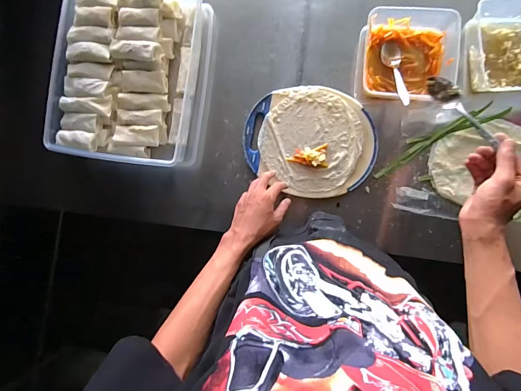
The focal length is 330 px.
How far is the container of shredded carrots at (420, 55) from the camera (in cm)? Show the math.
Edge pixels: (361, 53), (459, 53)
Actual size ≈ 18.8 cm
Size in pixels = 459 - 361 = 98 px
Distance from the camera = focal length * actual size / size in pixels = 330 * 18.8 / 98 = 63.3 cm
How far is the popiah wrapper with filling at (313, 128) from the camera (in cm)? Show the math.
Edge pixels: (311, 86), (311, 197)
Actual size ≈ 22.6 cm
Size in pixels = 197 - 86 = 111 px
Distance from the camera = focal length * actual size / size in pixels = 330 * 22.6 / 111 = 67.2 cm
